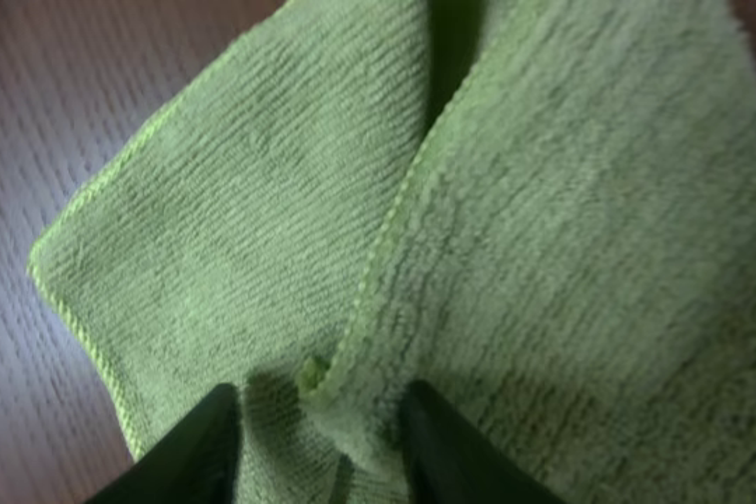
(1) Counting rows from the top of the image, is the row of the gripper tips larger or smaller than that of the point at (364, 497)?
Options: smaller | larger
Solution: smaller
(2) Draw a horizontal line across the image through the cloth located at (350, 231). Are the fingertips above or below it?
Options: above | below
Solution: below
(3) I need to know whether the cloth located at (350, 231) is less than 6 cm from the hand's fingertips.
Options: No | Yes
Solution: Yes
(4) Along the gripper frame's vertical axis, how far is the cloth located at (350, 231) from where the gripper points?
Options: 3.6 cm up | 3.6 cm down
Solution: 3.6 cm up
